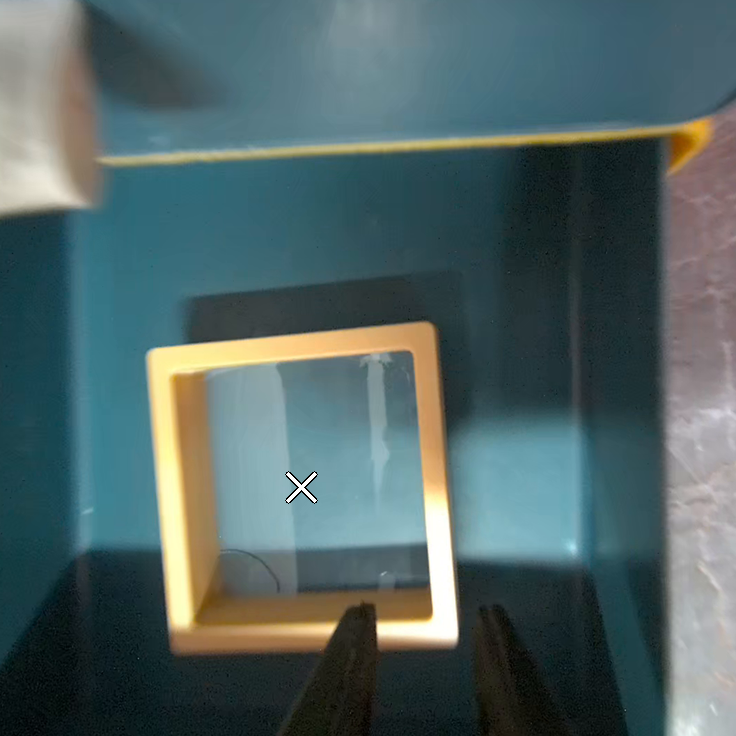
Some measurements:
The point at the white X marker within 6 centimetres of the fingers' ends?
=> nope
